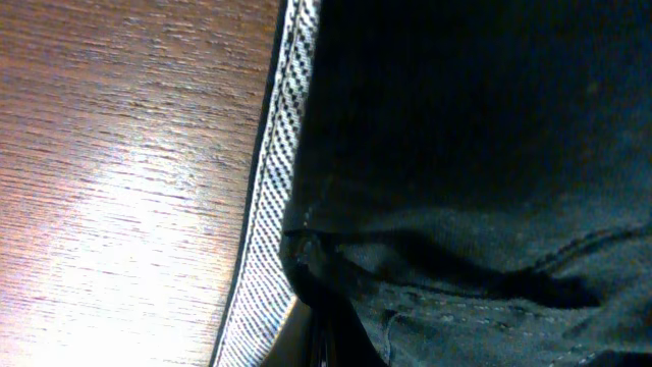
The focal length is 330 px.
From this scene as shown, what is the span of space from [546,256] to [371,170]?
0.062m

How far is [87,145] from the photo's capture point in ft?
0.263

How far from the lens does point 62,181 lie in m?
0.087

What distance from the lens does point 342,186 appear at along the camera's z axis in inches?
3.40

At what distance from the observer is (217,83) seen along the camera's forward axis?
0.069 meters

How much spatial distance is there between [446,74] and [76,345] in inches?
6.70

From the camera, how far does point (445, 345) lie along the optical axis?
0.395ft

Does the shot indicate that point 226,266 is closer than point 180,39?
No

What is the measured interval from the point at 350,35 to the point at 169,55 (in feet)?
0.121

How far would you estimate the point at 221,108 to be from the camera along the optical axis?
7.3 centimetres

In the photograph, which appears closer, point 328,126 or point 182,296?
point 328,126

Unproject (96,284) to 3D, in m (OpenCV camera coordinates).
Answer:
(-0.079, 0.034, 0.112)

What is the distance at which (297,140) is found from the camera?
0.079m

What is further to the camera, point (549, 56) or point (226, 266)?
point (226, 266)

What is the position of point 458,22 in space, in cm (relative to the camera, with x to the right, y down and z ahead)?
(2.6, -3.2, 6.6)

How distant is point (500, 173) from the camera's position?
84mm

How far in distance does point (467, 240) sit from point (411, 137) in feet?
0.125

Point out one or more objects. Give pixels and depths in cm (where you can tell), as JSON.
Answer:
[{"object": "black cloth", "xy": [469, 153], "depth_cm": 8.1}, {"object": "white-and-grey patterned band", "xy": [271, 194]}]
